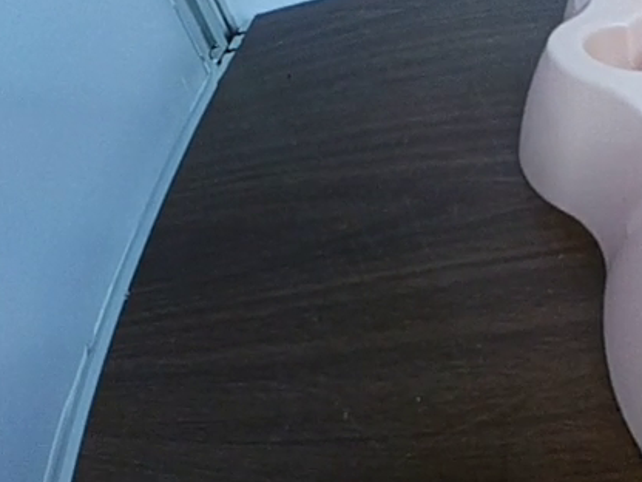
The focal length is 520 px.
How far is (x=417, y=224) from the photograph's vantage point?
19.6cm

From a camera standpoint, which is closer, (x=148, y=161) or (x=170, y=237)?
(x=170, y=237)

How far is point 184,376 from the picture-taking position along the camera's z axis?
0.188 meters

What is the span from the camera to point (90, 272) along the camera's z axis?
0.277m

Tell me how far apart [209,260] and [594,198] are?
15.7 centimetres

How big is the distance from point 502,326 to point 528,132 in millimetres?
78

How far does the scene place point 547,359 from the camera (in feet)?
0.473

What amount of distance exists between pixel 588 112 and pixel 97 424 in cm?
21.2

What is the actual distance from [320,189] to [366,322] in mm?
75

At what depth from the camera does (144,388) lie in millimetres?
191

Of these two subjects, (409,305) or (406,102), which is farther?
(406,102)

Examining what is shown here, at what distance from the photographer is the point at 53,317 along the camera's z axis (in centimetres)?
24.2

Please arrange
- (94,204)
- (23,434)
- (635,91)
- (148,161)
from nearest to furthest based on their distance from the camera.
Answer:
(635,91), (23,434), (94,204), (148,161)

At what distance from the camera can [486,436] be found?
0.136m

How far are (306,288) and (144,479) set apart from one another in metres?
0.093

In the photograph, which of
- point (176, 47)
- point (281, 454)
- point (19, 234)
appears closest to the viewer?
point (281, 454)

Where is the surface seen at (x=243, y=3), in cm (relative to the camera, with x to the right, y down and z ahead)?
(-7.4, -20.8, 42.7)

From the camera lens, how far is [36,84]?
10.07 inches

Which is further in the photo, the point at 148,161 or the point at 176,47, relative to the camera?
the point at 176,47

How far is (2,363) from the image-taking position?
0.204 meters

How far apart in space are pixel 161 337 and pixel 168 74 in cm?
25.2

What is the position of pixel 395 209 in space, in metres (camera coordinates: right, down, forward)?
(0.030, -0.013, 0.205)

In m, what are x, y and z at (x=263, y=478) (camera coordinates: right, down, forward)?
(-0.020, 0.073, 0.151)
